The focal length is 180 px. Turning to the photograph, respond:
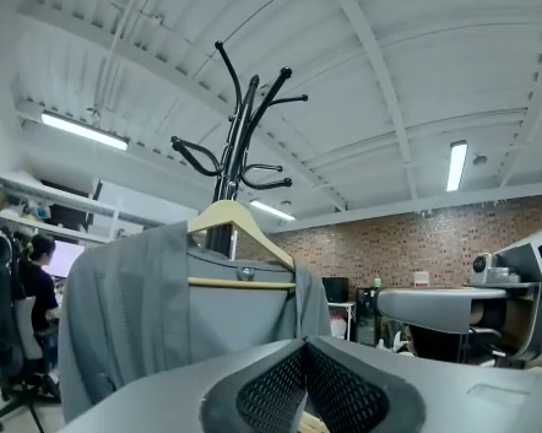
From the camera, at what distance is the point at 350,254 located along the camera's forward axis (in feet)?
11.228

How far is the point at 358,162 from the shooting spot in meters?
2.490

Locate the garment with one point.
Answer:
(150,315)

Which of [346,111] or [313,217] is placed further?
[313,217]

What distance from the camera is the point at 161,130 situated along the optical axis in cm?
223.8

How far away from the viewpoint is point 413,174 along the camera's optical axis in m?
2.354

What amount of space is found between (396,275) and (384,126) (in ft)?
7.986

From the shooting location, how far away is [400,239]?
280.9 cm

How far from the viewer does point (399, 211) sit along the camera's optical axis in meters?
2.950

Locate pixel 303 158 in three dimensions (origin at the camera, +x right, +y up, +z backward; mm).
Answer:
(453, 840, -2616)

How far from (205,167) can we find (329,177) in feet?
6.709

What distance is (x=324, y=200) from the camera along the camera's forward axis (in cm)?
374.2

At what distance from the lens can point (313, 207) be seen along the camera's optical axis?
4.126m

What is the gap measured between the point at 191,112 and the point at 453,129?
2.998 meters

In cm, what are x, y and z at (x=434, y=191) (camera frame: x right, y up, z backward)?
(281.6, 51.9, -250.1)

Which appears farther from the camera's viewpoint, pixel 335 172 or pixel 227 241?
pixel 335 172

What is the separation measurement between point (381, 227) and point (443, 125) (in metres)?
2.101
